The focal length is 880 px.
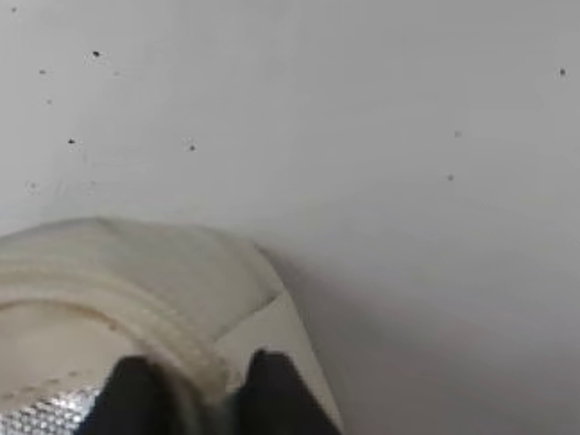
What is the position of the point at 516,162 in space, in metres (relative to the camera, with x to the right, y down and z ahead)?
(0.062, -0.015, 0.249)

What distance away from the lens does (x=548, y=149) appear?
24.8 centimetres

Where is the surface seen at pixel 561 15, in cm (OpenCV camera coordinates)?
(7.3, -5.5, 25.0)

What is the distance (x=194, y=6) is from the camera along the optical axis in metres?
0.267

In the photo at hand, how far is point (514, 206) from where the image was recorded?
0.811 ft

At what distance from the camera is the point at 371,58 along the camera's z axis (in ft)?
0.848

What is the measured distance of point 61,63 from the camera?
275 mm

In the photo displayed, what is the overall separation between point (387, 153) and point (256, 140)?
3.9 cm

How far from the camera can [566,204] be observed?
24.5 centimetres

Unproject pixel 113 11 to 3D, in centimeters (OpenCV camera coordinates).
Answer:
(-5.5, -6.4, 27.2)

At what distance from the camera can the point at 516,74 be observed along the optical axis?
0.251 metres

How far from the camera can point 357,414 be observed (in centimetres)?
25.2

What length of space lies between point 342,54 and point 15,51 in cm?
10.5

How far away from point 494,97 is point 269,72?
0.064m

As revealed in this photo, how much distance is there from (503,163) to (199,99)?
0.296 feet

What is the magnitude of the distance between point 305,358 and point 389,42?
9.4 cm

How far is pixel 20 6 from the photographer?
277 millimetres
